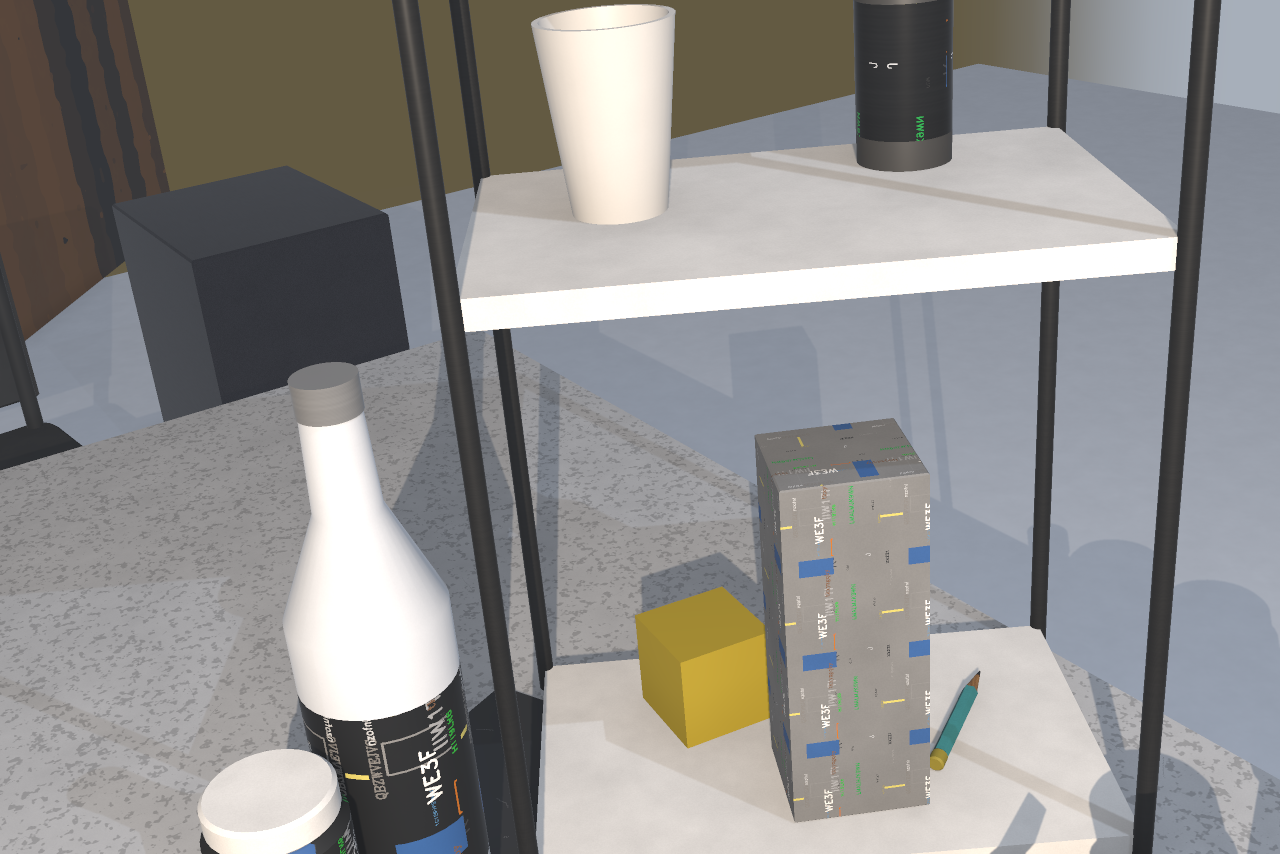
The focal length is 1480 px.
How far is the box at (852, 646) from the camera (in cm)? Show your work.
Actual size ≈ 20.7 cm
Opposite edges: (840, 424), (861, 813)
Size in pixels = sqrt((861 - 840)^2 + (813 - 424)^2) = 390 px
Distance from the camera = focal length * actual size / size in pixels = 1480 * 20.7 / 390 = 78.6 cm
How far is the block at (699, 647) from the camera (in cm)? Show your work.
Actual size ≈ 8.1 cm
Opposite edges: (683, 599), (727, 733)
Size in pixels = sqrt((727 - 683)^2 + (733 - 599)^2) = 141 px
Distance from the camera = focal length * actual size / size in pixels = 1480 * 8.1 / 141 = 85.0 cm
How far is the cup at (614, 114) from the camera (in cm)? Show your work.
Actual size ≈ 5.5 cm
Opposite edges: (551, 114), (671, 114)
Size in pixels = 671 - 551 = 120 px
Distance from the camera = focal length * actual size / size in pixels = 1480 * 5.5 / 120 = 67.8 cm
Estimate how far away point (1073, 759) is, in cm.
80.2
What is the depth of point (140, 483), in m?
1.25
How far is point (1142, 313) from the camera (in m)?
3.81
